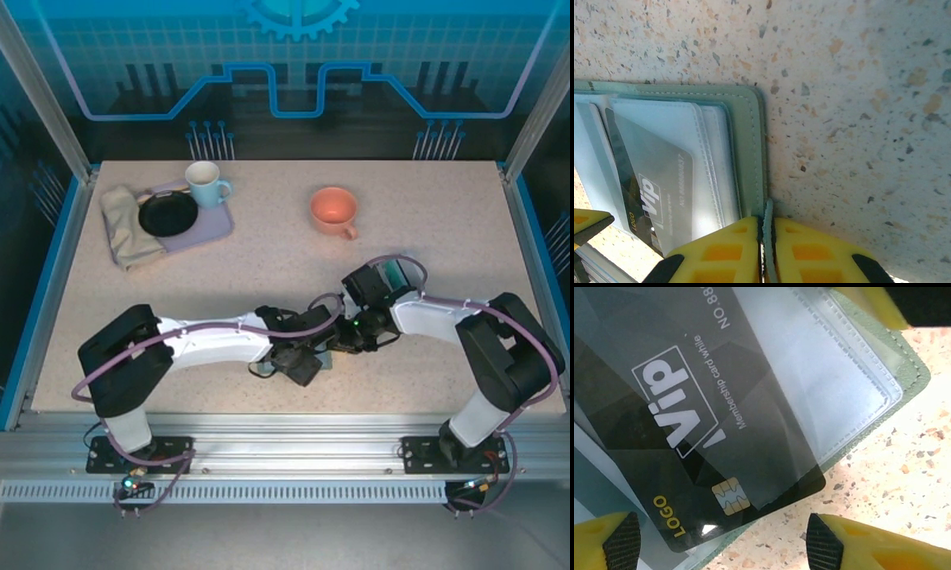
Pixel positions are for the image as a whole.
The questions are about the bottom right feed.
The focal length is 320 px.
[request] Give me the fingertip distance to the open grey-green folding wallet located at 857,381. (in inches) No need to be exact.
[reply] roughly 2 in
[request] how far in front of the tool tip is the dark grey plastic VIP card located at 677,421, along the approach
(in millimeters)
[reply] Still 14 mm.
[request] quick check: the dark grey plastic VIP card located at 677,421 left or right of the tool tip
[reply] I'd say left.
